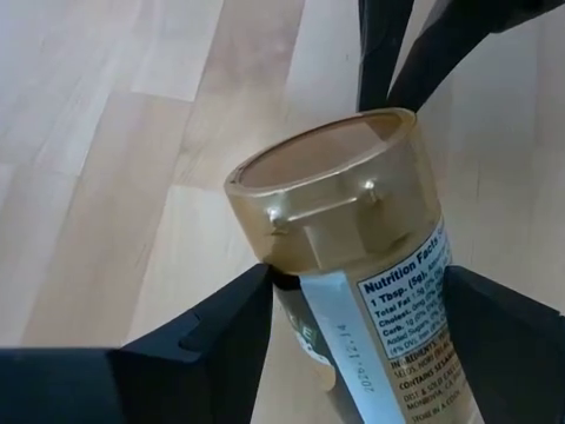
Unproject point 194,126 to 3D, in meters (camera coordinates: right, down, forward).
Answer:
(-0.046, -0.045, 0.205)

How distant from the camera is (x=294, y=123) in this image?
0.665 feet

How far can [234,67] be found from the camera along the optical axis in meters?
0.213

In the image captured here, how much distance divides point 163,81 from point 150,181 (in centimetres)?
5.7

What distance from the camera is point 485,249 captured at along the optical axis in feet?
0.590

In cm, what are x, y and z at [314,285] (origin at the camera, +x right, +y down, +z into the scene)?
(0.8, 1.8, 9.4)

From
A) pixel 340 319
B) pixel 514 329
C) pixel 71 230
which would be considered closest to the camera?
pixel 514 329

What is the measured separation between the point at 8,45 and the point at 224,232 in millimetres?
164

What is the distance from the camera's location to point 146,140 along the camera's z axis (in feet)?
0.672

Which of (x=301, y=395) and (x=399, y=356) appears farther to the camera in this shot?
(x=301, y=395)

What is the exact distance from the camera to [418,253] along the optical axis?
0.091 meters

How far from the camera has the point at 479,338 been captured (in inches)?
3.20

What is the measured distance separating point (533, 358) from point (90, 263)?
186mm

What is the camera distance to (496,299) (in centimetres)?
7.6

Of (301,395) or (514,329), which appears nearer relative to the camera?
(514,329)

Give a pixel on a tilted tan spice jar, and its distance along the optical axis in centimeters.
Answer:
[352,253], 8.8 centimeters

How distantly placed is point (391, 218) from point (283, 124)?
12.9 centimetres

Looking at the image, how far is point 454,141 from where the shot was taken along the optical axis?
195mm
